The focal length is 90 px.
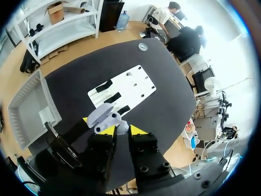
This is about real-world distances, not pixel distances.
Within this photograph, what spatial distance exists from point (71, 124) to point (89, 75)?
0.732 feet

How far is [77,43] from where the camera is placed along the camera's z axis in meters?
1.135

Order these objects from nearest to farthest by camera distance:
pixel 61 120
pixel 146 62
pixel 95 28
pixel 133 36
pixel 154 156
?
pixel 154 156, pixel 61 120, pixel 146 62, pixel 95 28, pixel 133 36

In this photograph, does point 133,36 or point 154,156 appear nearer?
point 154,156

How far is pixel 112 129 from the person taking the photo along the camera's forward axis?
0.096 metres

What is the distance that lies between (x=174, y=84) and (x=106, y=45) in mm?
1279

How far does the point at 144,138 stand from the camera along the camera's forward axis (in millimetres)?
78

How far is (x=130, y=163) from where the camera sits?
1.005ft

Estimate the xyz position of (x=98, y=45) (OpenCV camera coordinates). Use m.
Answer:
(-0.457, -0.855, 1.242)

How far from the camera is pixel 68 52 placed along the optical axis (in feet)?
3.470

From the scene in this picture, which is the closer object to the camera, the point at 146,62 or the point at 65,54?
the point at 146,62

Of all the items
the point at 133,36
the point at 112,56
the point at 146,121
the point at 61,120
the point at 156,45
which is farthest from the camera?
the point at 133,36

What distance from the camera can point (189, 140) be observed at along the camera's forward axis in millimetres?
1052

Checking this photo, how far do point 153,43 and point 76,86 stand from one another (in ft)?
1.932

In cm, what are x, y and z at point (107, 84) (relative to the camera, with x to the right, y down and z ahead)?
(-7.1, -4.2, 33.5)

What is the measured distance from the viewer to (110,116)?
5.14 inches

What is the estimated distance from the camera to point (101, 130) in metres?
0.122

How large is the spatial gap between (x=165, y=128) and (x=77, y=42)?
1.700 meters

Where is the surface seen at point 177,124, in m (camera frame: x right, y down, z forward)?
(0.327, 0.183, 0.442)

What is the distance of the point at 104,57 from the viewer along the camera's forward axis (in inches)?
15.45

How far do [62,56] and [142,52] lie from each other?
4.268 ft

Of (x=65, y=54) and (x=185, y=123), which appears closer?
(x=185, y=123)

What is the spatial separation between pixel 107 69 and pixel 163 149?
1.682 ft
